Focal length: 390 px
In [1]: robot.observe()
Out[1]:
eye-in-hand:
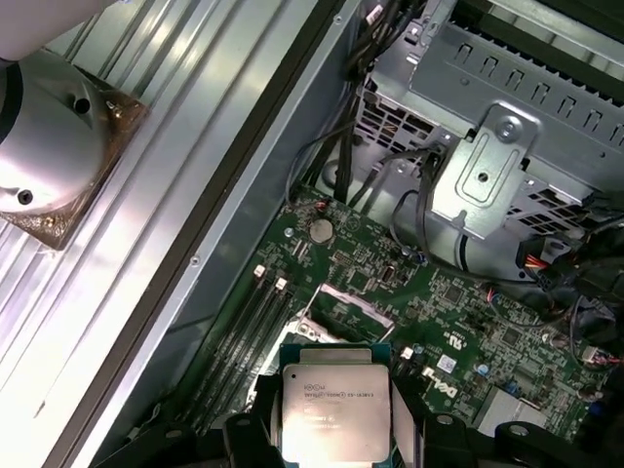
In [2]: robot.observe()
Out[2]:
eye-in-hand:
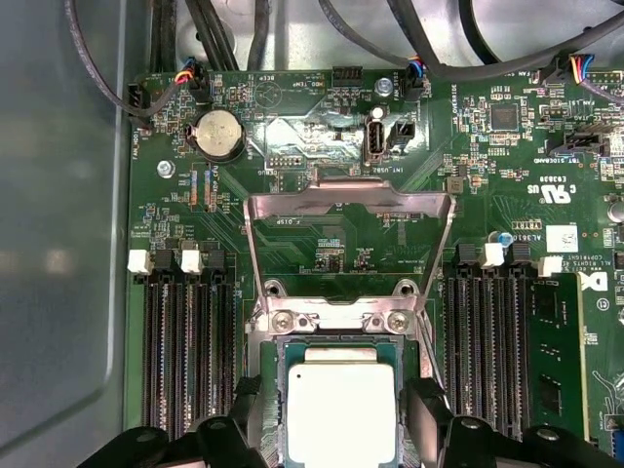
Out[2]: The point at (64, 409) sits 12.8 cm from the camera.
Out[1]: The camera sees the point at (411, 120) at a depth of 26.8 cm.
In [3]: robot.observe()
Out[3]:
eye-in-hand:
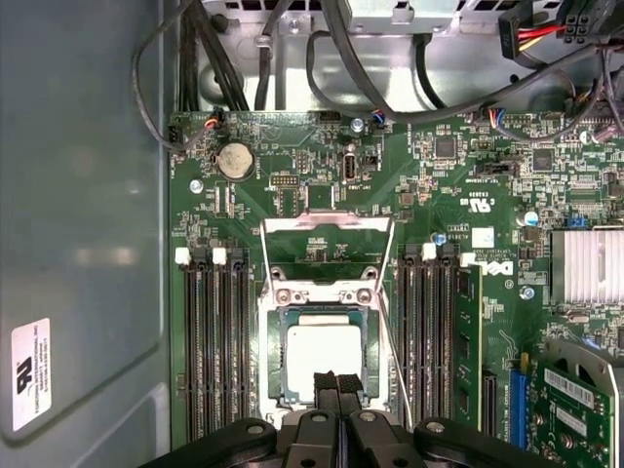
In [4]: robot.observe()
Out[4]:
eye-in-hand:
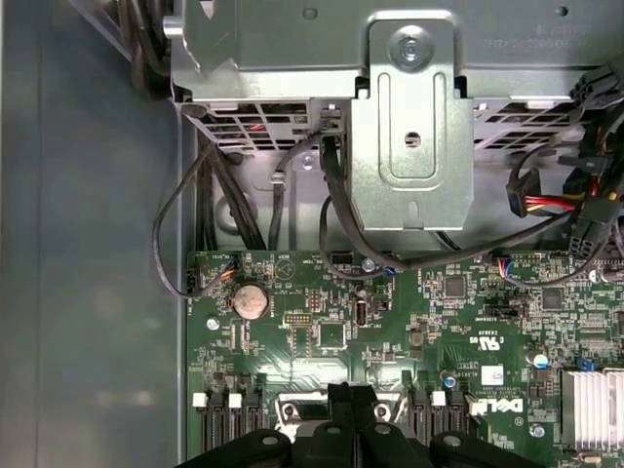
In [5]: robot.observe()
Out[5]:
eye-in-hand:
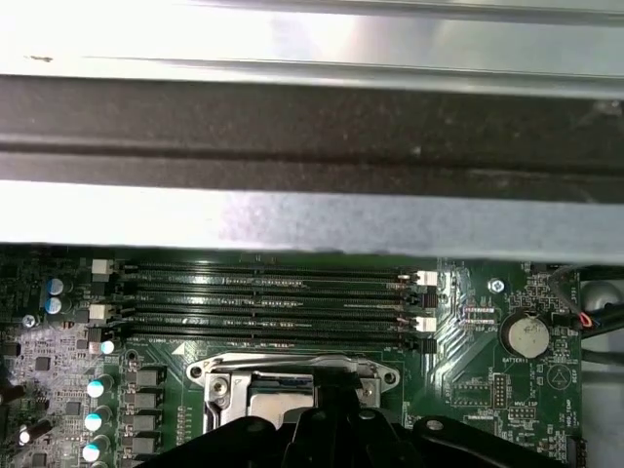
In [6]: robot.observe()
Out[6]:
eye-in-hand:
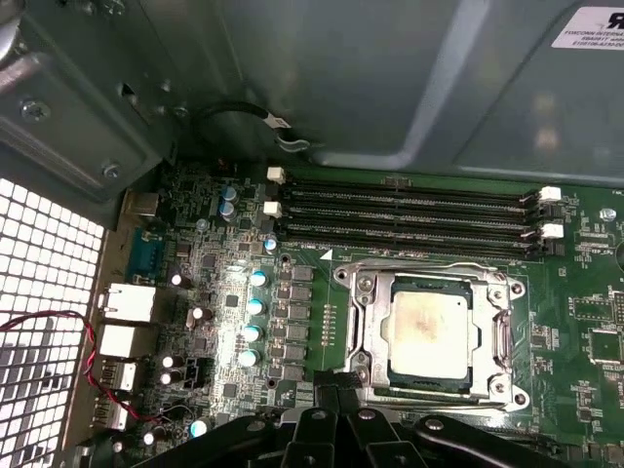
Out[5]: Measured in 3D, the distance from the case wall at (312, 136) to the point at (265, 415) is 16.6 cm.
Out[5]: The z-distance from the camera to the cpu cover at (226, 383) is 18.0 cm.
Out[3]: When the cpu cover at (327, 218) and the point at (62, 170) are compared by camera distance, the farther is the cpu cover at (327, 218).
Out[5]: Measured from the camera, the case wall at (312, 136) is 4.2 cm away.
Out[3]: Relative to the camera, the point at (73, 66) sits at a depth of 13.9 cm.
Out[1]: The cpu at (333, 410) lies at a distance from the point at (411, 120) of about 20.1 cm.
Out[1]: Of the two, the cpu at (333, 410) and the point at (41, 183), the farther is the point at (41, 183).
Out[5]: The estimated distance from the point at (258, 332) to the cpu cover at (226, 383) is 2.7 cm.
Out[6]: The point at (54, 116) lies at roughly 12.2 cm from the camera.
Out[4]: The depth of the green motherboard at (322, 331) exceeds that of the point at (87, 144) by 9.0 cm.
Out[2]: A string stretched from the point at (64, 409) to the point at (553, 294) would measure 17.5 cm.
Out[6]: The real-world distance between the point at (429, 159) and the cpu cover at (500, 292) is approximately 8.0 cm.
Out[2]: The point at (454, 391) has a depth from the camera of 15.6 cm.
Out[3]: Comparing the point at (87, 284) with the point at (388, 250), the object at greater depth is the point at (388, 250).
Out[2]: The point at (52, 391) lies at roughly 12.1 cm from the camera.
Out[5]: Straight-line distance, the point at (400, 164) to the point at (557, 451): 21.3 cm.
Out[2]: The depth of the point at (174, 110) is 16.8 cm.
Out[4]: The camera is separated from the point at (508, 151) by 24.0 cm.
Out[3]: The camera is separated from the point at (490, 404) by 21.8 cm.
